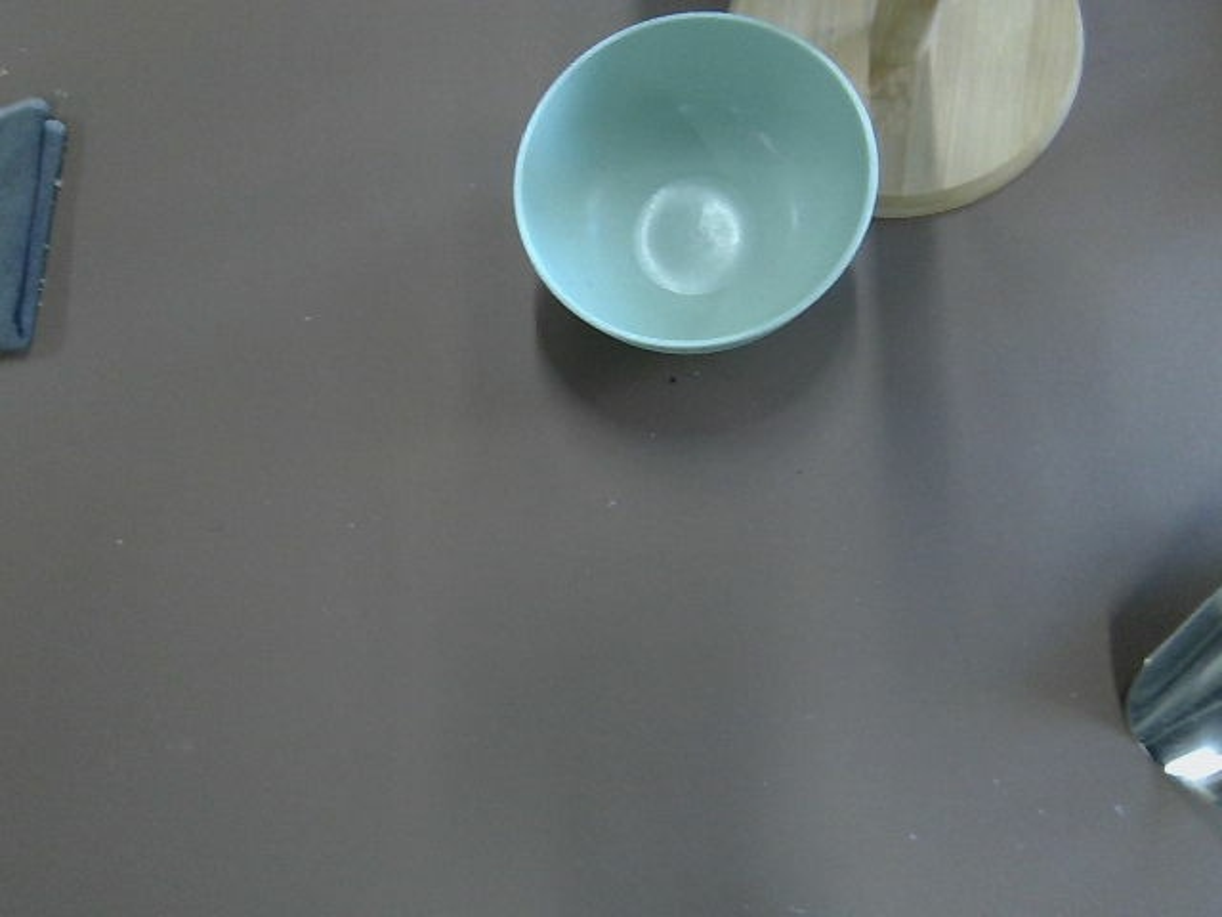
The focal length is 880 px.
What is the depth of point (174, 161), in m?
0.42
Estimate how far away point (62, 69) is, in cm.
44.3
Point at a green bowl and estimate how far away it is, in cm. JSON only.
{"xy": [697, 170], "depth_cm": 37.6}
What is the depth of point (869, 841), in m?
0.33
